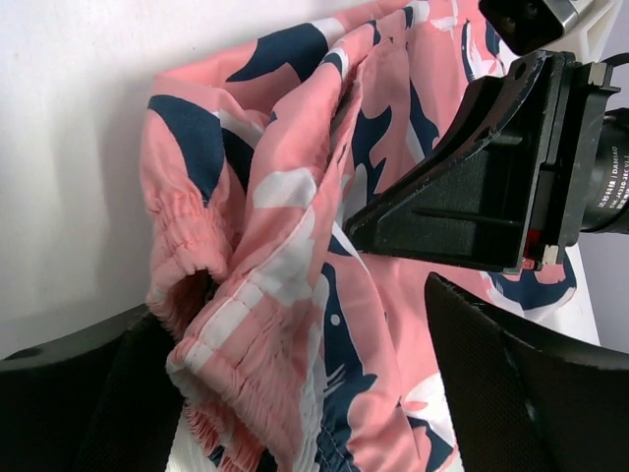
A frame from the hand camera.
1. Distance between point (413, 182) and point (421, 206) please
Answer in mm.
12 mm.
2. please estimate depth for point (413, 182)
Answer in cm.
17.2 cm.
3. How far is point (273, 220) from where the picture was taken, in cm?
12.0 cm.
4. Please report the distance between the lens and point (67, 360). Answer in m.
0.075 m.
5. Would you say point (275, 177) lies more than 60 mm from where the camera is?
Yep.
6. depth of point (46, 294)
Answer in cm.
11.7 cm.
